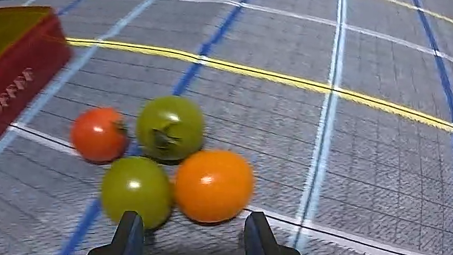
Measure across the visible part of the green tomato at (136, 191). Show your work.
Real span ≈ 3.4 cm
Endpoints: (102, 182), (173, 201)
Span in pixels = sqrt((173 - 102)^2 + (201 - 182)^2) = 73 px
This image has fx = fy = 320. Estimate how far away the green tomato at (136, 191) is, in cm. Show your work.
Depth = focal length * real span / span in pixels = 320 * 3.4 / 73 = 14.9 cm
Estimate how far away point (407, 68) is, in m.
0.223
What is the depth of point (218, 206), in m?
0.138
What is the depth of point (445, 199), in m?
0.144
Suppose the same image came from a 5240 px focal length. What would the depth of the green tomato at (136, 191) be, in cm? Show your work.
Depth = focal length * real span / span in pixels = 5240 * 3.4 / 73 = 244.1 cm
